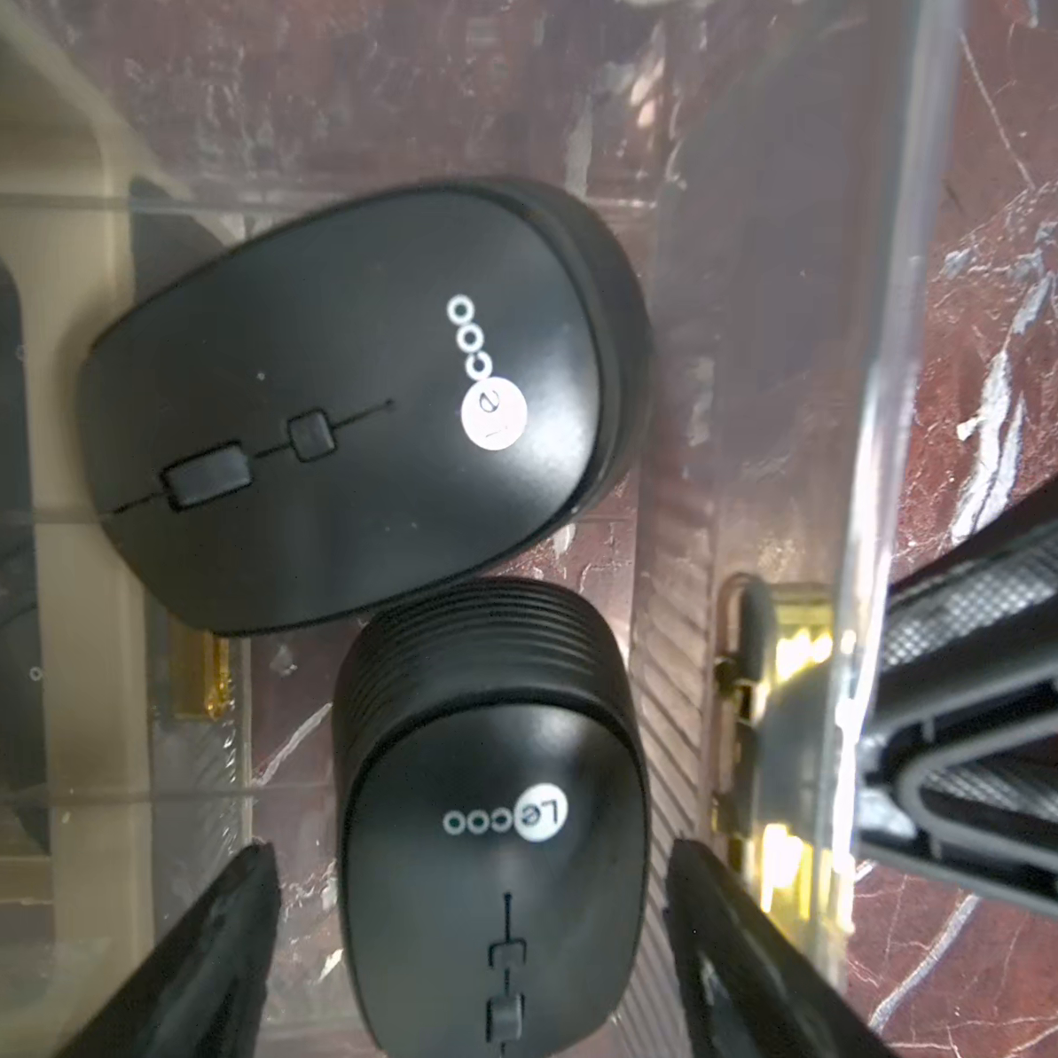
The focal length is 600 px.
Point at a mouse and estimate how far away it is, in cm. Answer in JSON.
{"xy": [369, 404], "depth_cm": 8.9}
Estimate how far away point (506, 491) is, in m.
0.09
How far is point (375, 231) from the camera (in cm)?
8.5
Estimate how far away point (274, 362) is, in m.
0.09
